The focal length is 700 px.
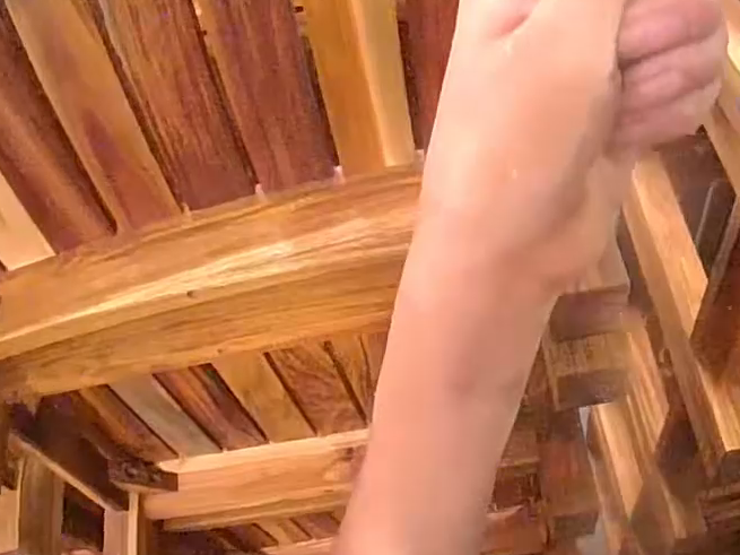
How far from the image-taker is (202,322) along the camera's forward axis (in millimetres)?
446

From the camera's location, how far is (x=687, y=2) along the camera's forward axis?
15.5cm

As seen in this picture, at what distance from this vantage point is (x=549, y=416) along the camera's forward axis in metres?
0.581

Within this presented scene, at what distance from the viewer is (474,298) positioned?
0.194m

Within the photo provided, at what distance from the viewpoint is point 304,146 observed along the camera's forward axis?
0.414 meters

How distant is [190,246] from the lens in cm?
45.1

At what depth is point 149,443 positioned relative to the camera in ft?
2.180

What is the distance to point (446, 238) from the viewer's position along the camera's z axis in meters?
0.185
